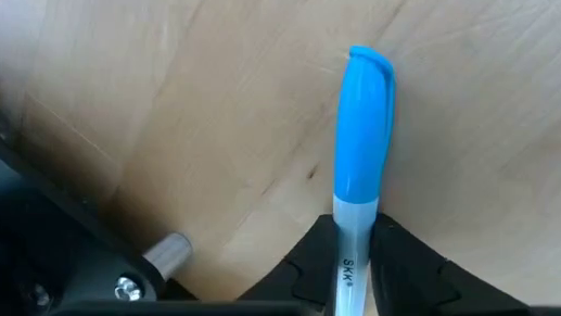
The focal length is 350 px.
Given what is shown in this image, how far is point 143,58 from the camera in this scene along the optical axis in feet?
0.358

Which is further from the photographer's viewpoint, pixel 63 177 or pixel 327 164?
pixel 63 177

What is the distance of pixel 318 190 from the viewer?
0.336 feet

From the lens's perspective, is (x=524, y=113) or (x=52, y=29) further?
(x=52, y=29)

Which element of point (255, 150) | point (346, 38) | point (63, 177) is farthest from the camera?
point (63, 177)

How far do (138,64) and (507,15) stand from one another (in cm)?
9.9

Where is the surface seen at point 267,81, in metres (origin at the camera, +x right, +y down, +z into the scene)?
(-0.003, -0.021, 0.097)

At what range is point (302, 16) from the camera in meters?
0.088

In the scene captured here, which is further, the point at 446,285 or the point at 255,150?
the point at 255,150

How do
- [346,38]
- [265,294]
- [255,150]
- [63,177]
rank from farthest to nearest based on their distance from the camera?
1. [63,177]
2. [255,150]
3. [346,38]
4. [265,294]

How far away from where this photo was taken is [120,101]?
0.388ft

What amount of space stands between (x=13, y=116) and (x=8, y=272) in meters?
0.058

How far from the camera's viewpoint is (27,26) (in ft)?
0.399

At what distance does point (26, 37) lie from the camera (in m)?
0.123

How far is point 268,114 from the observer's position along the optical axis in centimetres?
10.0

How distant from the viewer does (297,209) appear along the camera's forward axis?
0.352 ft

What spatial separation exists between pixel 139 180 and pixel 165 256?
28mm

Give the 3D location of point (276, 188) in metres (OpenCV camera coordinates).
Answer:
(-0.001, 0.009, 0.108)

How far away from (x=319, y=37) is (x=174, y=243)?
8.6 centimetres

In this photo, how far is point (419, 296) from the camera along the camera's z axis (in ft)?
0.192

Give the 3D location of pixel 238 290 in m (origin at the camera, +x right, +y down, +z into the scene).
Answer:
(-0.015, 0.049, 0.129)

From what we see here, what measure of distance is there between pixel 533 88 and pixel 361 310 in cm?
7.7

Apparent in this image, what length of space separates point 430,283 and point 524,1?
0.061 meters
